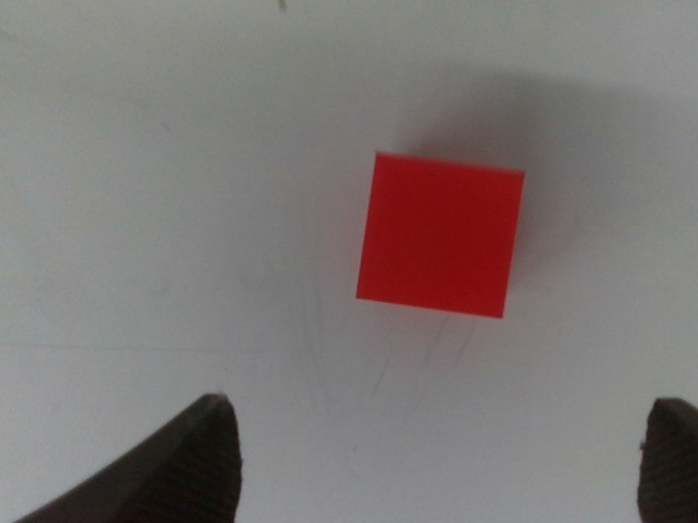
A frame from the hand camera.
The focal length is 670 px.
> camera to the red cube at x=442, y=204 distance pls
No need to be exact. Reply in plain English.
Relative to the camera, the red cube at x=442, y=204 sits at a depth of 22 cm.
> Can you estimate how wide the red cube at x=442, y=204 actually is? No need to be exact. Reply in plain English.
A gripper closing on the red cube at x=442, y=204 needs an opening of about 5 cm.
